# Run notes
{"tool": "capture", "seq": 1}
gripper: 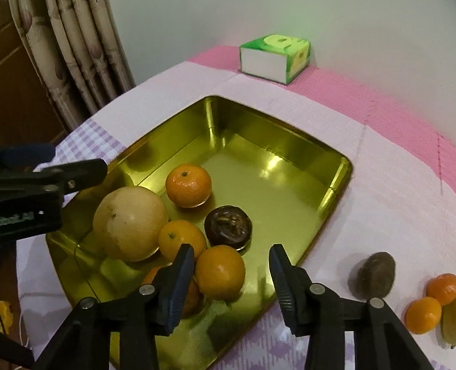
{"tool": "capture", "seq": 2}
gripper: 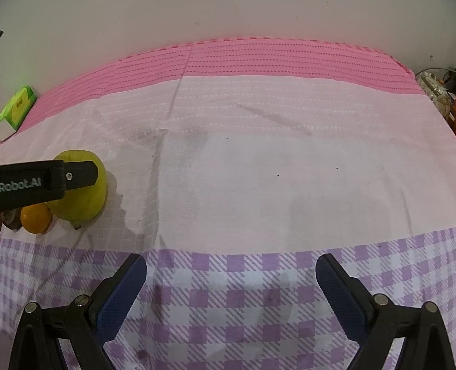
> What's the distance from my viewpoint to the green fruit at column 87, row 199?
~14.3 cm
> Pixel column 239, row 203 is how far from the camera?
~16.7 cm
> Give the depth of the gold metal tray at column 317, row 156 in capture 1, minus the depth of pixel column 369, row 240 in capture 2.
3.9 cm
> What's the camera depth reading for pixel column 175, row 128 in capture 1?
~21.6 cm
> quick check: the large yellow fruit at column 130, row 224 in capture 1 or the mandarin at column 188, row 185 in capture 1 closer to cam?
The large yellow fruit
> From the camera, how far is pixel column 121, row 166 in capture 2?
~19.7 cm
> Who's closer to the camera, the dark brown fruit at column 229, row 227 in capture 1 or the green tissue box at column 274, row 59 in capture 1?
The dark brown fruit
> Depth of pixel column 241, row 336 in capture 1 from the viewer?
~9.4 cm
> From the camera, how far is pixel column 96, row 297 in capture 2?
~6.3 cm
